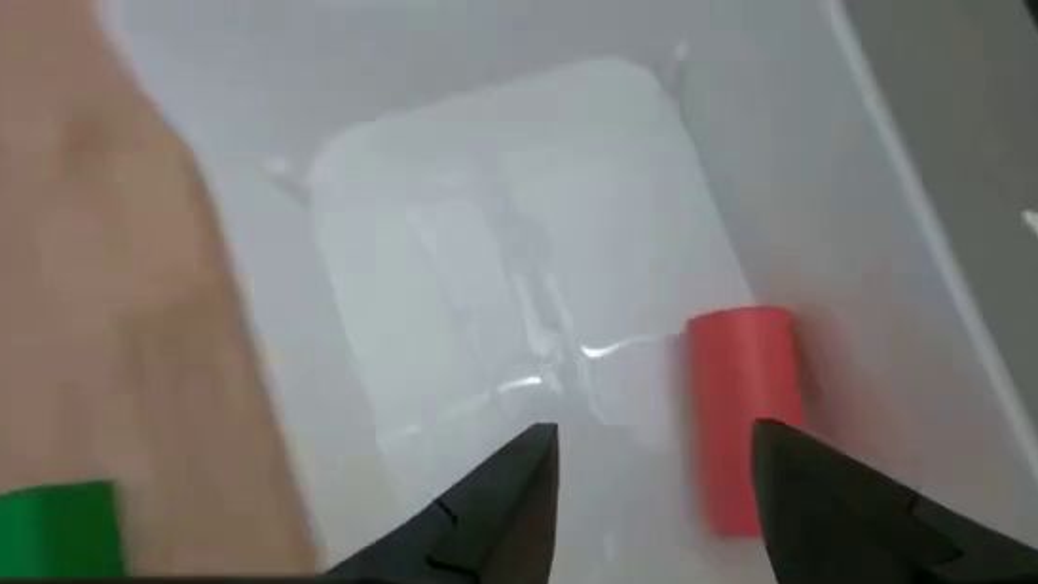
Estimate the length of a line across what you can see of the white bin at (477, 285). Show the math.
Real size ~ 17.5 cm
Edges: (277, 413), (905, 159)
Size in the image = sqrt((905 - 277)**2 + (413 - 159)**2) = 677 px
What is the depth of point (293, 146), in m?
0.177
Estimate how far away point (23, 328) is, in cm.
17.9
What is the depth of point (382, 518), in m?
0.176
